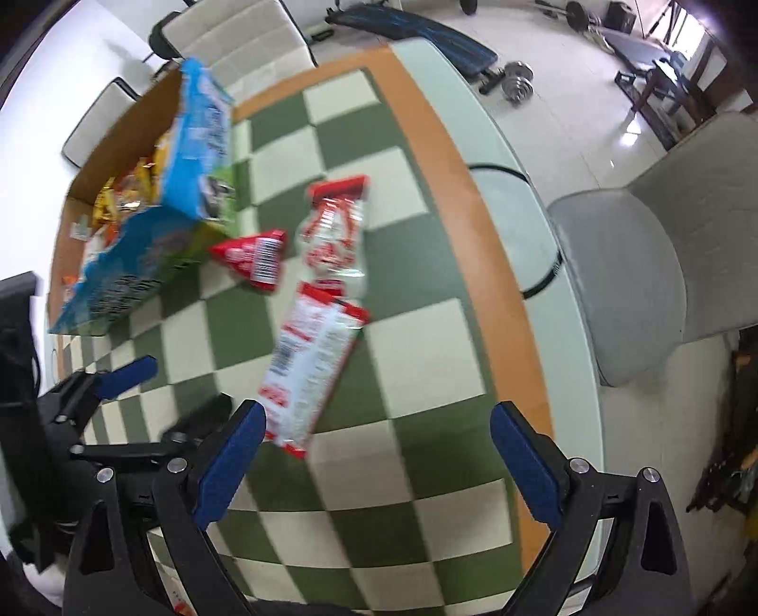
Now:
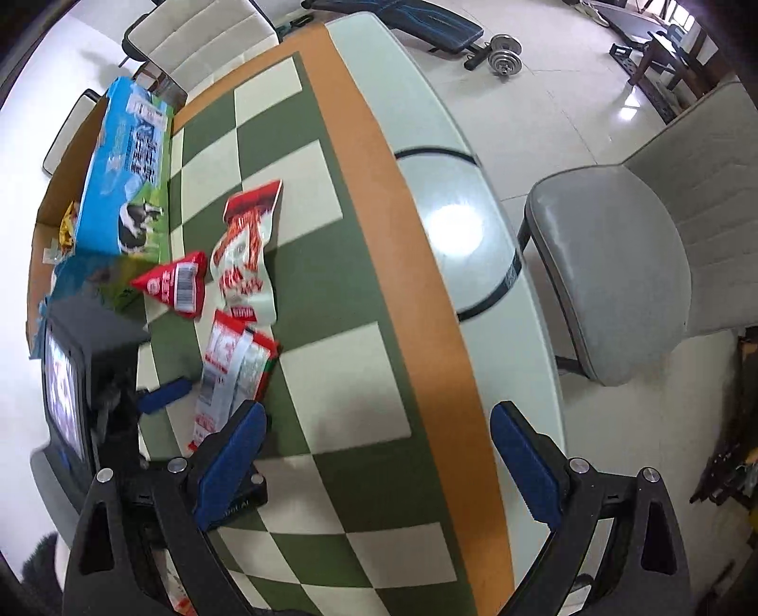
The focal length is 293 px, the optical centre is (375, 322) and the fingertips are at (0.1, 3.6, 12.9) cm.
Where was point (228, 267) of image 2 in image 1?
[319, 243]
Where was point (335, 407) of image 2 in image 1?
[417, 372]
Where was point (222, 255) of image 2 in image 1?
[314, 232]
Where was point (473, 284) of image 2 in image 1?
[530, 271]
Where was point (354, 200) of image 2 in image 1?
[436, 199]
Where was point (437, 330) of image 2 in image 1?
[507, 306]
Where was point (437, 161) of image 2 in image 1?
[499, 177]
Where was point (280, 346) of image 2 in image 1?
[368, 316]
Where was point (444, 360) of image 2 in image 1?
[512, 330]
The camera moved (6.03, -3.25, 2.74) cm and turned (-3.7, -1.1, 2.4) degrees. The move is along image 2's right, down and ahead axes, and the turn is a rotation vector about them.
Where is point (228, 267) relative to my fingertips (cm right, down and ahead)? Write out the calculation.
Match in image 1: (319, 243)
Lens distortion: too large to triangulate
Depth by eye: about 18.6 cm
Right of the camera: about -10.4 cm
Down from the camera: about -3.9 cm
From the fingertips = (right, down, depth) - fingertips = (-10.4, -3.9, 18.6) - (0.1, 3.6, 12.9) = (-10.5, -7.5, 5.7) cm
Between the fingers? no
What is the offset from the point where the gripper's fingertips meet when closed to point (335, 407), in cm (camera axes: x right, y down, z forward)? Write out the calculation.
Match in image 1: (417, 372)
Lens distortion: small
Corrected for the turn = (417, 372) rotated by (3.7, 1.1, -2.4) degrees = (424, 351)
Disparity in x = 424 - 335 = 89 px
Pixels from centre = 424 - 375 = 49 px
Depth = (focal length * move right - pixels from centre * move ahead) / disparity = (293 * 6.03 - 49 * 2.74) / 89 = (1766.79 - 134.26) / 89 = 1632.53 / 89 = 18.3 cm
Right of the camera: about -2.6 cm
Down from the camera: about 5.5 cm
From the fingertips = (right, down, depth) - fingertips = (-2.6, 5.5, 18.3) - (0.1, 3.6, 12.9) = (-2.7, 1.9, 5.4) cm
Between the fingers? no
